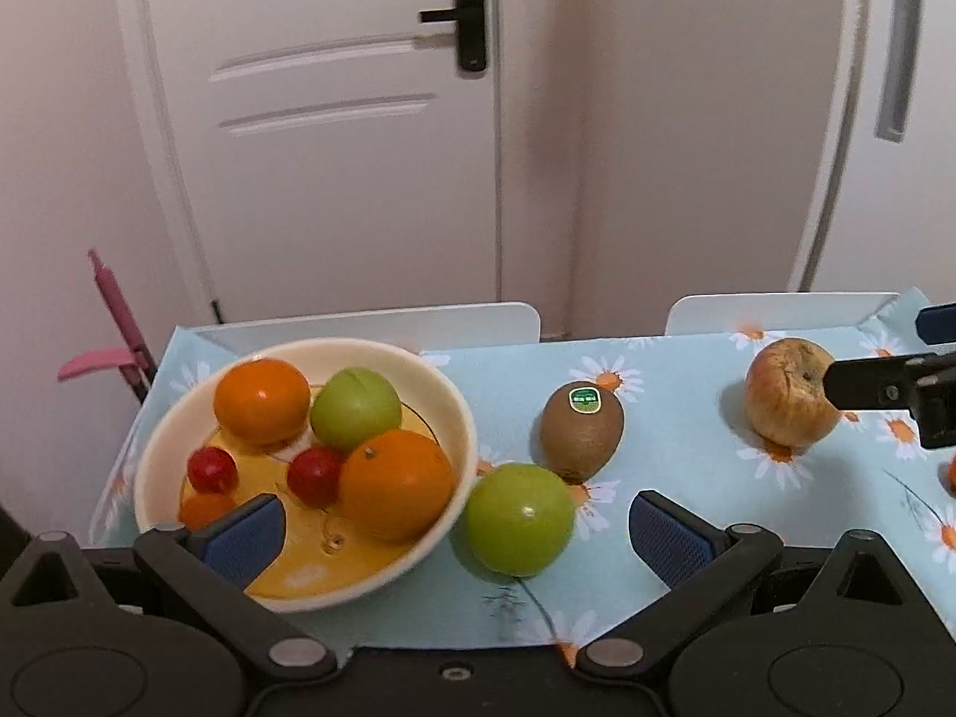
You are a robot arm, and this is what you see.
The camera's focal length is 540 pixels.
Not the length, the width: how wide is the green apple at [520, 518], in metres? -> around 0.052 metres
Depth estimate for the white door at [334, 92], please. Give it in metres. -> around 1.023 metres
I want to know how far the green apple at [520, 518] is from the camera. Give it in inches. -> around 9.3 inches
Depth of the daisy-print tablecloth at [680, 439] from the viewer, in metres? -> around 0.324 metres
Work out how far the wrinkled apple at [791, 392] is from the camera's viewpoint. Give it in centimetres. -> around 28.1 centimetres
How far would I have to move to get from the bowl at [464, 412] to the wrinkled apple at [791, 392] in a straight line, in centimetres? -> around 19.9 centimetres
